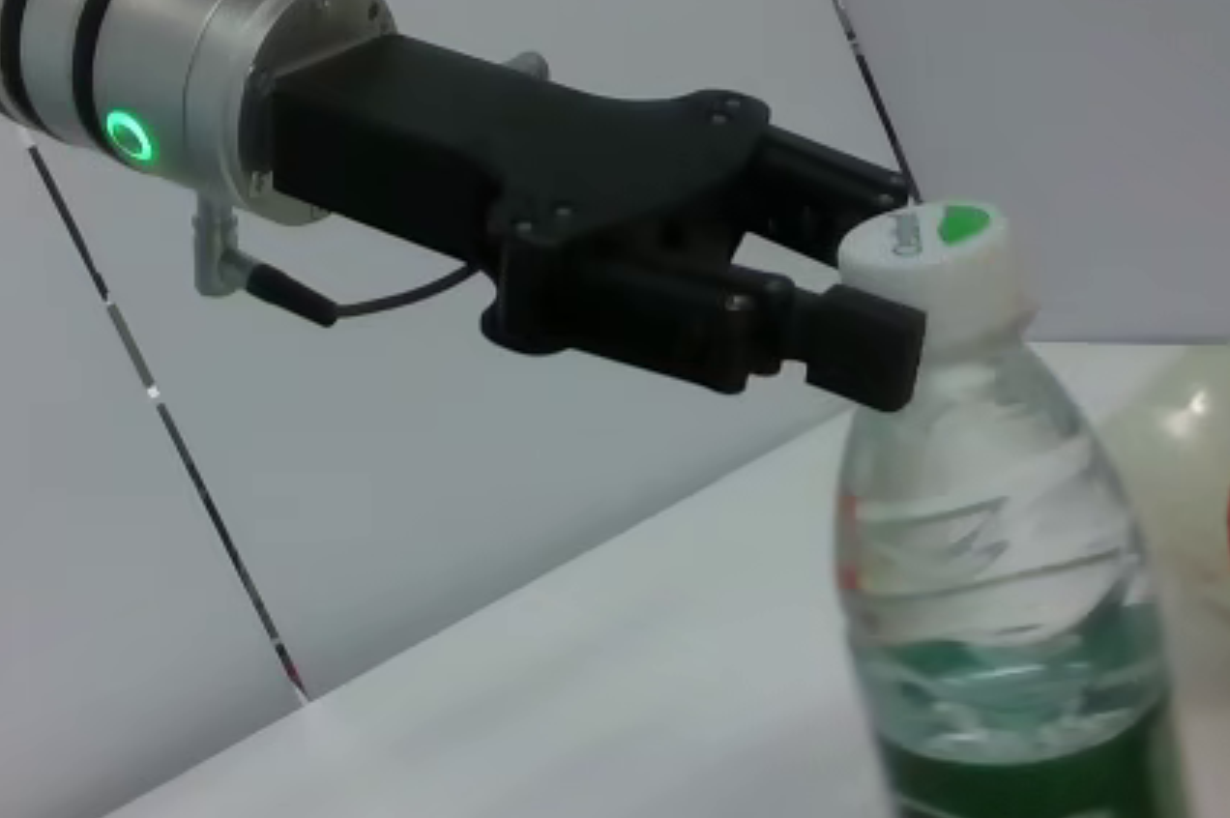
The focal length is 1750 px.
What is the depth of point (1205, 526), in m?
0.53
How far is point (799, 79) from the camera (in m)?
0.91
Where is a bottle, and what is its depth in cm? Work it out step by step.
Pixel: (1031, 677)
Edge pixels: (852, 670), (1160, 608)
Size in pixels = √((1160 − 852)² + (670 − 608)²) = 314 px
True size ≈ 6.0 cm
Depth = focal length × true size ÷ size in pixels = 1750 × 6.0 ÷ 314 = 33.4 cm
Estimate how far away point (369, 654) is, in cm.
87.6
